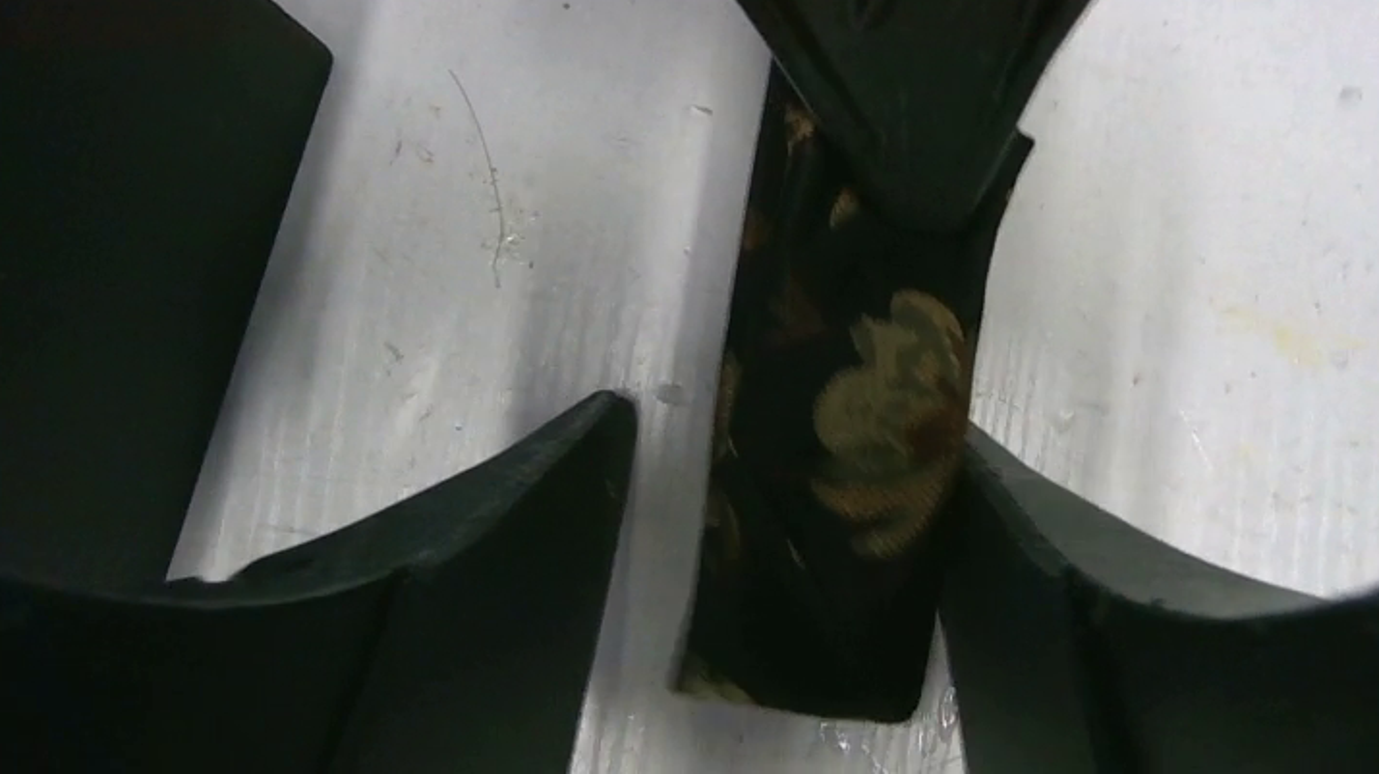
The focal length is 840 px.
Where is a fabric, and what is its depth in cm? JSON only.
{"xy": [843, 408], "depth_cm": 11.5}
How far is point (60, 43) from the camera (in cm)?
9.7
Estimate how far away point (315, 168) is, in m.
0.153
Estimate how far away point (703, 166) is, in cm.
15.8
